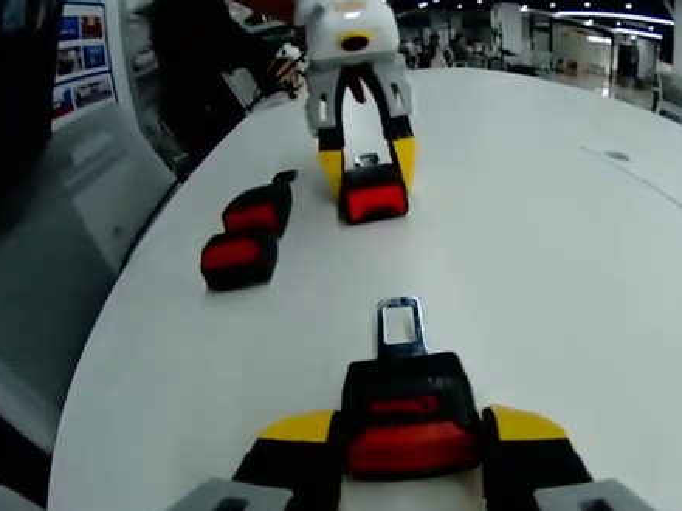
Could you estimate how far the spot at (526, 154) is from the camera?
about 33.1 centimetres
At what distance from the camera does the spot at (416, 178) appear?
about 30.9 centimetres
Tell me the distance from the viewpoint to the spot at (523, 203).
about 24.0 centimetres
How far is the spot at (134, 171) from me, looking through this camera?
about 39.8 centimetres
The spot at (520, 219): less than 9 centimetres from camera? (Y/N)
N
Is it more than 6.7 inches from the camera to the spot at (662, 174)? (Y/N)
Y
